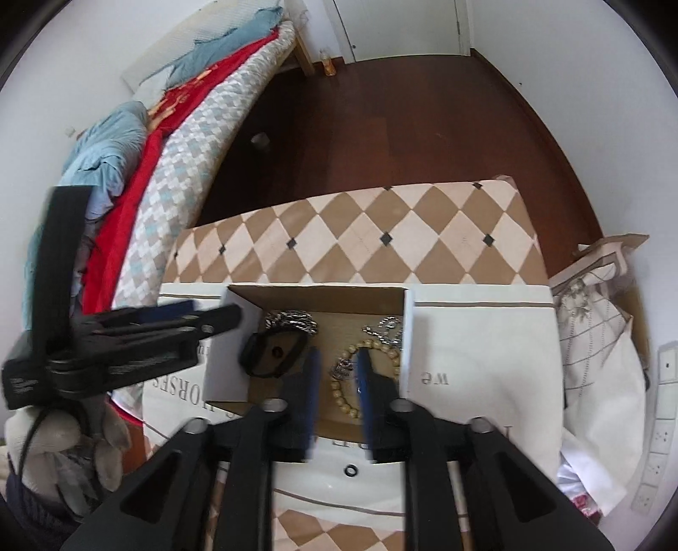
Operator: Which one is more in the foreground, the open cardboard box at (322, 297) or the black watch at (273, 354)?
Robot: The open cardboard box, I think.
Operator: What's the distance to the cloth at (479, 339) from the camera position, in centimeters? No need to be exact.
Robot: It's 23 centimeters away.
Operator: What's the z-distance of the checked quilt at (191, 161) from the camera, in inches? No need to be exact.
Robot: That's 21 inches.
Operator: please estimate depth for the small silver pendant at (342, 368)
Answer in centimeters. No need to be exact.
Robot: Roughly 25 centimeters from the viewpoint.
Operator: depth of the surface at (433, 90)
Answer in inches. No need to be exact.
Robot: Close to 41 inches.
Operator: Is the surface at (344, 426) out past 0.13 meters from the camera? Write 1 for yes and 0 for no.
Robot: 1
